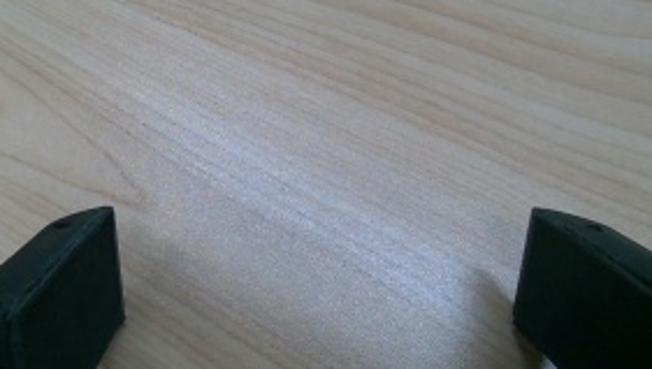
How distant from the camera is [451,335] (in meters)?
0.10

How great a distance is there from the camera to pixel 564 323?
0.258 ft

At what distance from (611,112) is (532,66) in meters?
0.02

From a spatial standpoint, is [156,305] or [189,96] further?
[189,96]

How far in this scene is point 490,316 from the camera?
105mm

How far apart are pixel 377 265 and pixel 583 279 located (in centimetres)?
4.2

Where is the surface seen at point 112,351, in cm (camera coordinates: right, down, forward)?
(-4.2, 3.3, 9.4)

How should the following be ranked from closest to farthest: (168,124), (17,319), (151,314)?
(17,319) → (151,314) → (168,124)

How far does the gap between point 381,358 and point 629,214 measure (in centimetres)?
6.6

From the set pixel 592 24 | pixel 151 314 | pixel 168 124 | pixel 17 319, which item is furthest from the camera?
pixel 592 24

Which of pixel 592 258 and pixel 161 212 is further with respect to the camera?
pixel 161 212

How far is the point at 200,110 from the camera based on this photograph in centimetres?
12.5

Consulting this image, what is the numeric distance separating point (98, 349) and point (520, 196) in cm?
9.4

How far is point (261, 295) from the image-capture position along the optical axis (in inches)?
4.04

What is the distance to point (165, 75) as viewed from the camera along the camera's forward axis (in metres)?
0.13

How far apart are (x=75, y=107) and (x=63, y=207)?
0.093 ft

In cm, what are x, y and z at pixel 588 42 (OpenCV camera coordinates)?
(7.1, -3.9, 14.6)

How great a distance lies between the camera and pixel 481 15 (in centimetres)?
14.9

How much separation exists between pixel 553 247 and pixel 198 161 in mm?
76

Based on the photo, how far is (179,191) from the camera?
11.3cm

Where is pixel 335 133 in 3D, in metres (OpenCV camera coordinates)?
(0.002, -0.012, 0.124)

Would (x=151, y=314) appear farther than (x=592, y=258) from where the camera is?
Yes

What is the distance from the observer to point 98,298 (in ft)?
0.25
